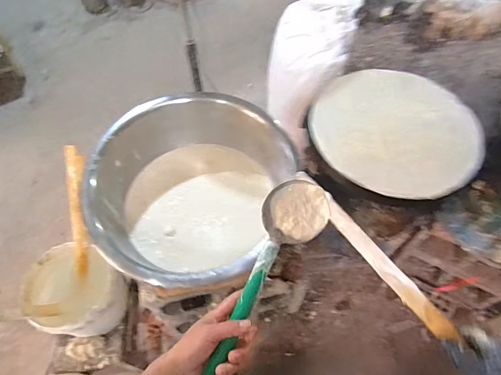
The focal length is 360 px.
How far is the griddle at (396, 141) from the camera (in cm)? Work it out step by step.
Edges: (308, 131), (484, 132)
True span ~ 41.3 cm
Span in pixels = sqrt((484 - 308)**2 + (132 - 131)**2) = 176 px
Distance = focal length * true span / span in pixels = 360 * 41.3 / 176 = 84.5 cm
